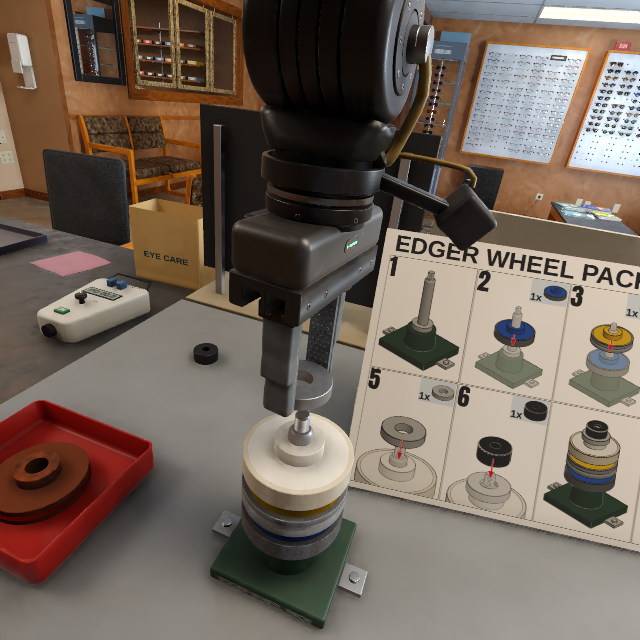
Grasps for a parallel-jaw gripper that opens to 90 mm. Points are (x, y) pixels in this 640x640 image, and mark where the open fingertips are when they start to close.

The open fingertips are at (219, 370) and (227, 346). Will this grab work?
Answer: No

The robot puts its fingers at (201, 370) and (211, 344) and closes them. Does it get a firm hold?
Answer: Yes

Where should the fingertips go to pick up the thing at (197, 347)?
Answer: [[186, 357], [224, 356]]

